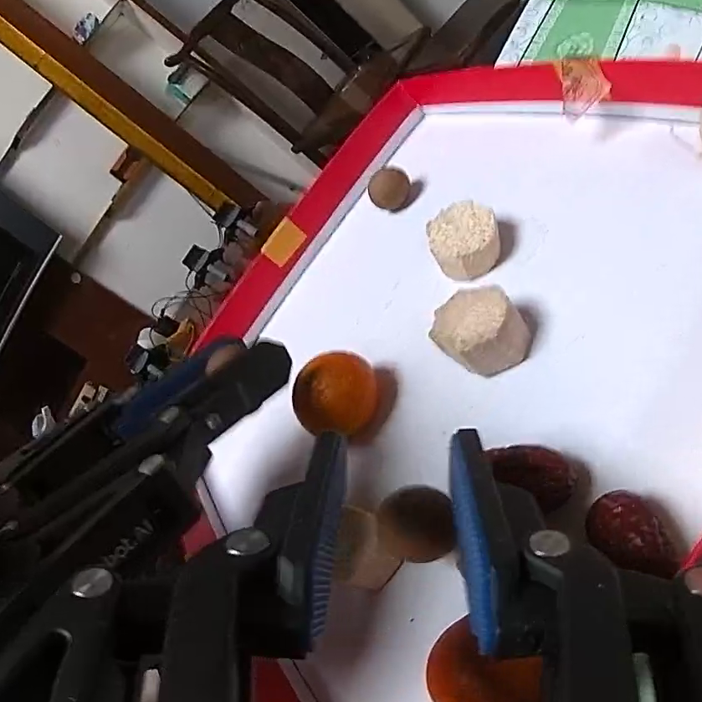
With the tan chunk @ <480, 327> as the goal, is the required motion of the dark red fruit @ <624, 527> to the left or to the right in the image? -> Left
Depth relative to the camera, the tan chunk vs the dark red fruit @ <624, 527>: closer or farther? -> Farther
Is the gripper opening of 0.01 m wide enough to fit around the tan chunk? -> No
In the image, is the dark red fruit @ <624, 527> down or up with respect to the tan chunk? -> Down
